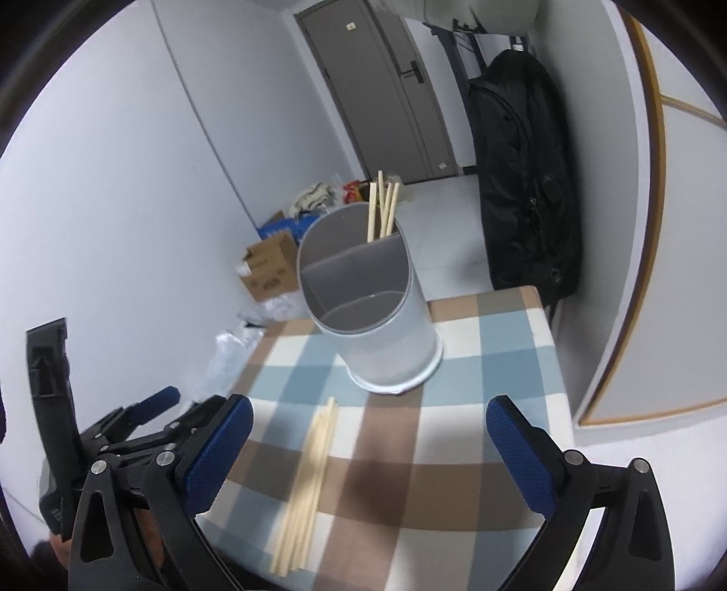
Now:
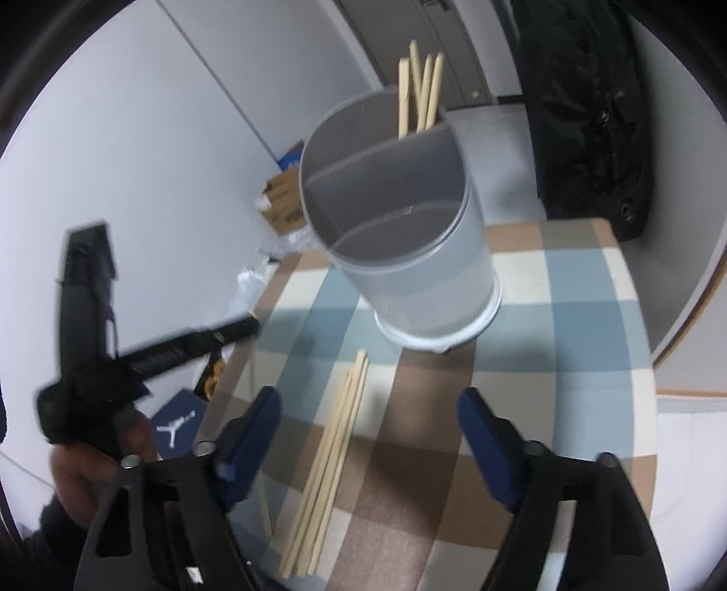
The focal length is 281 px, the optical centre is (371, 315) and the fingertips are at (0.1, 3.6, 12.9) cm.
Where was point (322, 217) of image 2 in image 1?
[313, 297]
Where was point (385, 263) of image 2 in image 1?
[356, 331]
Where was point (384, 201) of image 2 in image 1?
[356, 287]
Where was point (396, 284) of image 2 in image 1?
[364, 345]
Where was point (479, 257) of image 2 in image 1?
[420, 326]
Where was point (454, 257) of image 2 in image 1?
[401, 327]
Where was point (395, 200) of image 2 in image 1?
[364, 288]
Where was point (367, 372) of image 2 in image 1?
[338, 413]
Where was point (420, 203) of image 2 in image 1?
[380, 291]
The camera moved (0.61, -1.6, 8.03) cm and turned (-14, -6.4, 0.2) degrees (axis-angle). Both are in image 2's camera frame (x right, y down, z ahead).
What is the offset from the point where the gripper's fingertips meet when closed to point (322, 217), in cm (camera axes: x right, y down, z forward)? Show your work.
In image 1: (313, 297)
Lens distortion: too large to triangulate
Estimated depth: about 18.0 cm
Right of the camera: about -3.3 cm
Down from the camera: about -6.7 cm
From the fingertips = (right, down, depth) - fingertips = (-3.3, -6.7, 18.0) - (0.1, 3.6, 12.9) = (-3.4, -10.3, 5.1) cm
Would closing now pinch that exact spot? no
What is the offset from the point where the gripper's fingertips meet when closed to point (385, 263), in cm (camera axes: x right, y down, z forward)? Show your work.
In image 1: (356, 331)
Lens distortion: small
With the camera's turn undone = (356, 331) rotated by (14, 6.4, -0.2) degrees = (388, 262)
Disparity in x = 388 - 385 = 3 px, too small to triangulate
Estimated depth: about 14.7 cm
Right of the camera = (x - centre x) * depth / focal length = (385 - 371) * 14.7 / 281 = 0.7 cm
Down from the camera = (y - centre y) * depth / focal length = (263 - 315) * 14.7 / 281 = -2.7 cm
From the fingertips = (right, down, depth) - fingertips = (0.7, -2.7, 14.7) - (0.1, 3.6, 12.9) = (0.6, -6.3, 1.8) cm
Would closing now pinch that exact spot? no
